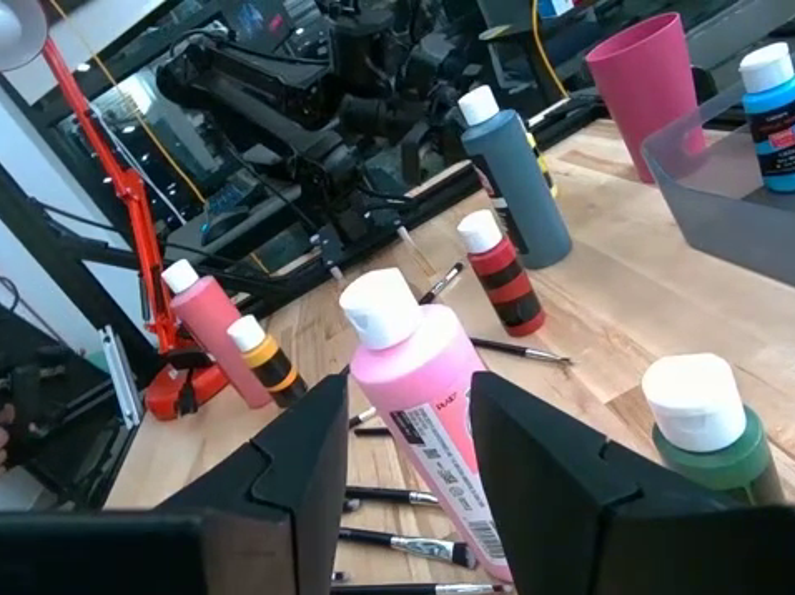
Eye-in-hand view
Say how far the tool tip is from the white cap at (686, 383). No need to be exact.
roughly 11 centimetres
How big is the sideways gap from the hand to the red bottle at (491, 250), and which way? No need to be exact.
right: 8 centimetres
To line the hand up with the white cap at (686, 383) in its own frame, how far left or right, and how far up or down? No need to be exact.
right: 9 centimetres / down: 3 centimetres
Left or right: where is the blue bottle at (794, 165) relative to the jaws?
right
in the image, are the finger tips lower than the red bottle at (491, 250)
yes
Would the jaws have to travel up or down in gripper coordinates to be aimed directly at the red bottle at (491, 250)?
down
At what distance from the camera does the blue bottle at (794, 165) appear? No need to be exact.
roughly 38 centimetres
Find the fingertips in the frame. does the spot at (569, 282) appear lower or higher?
higher
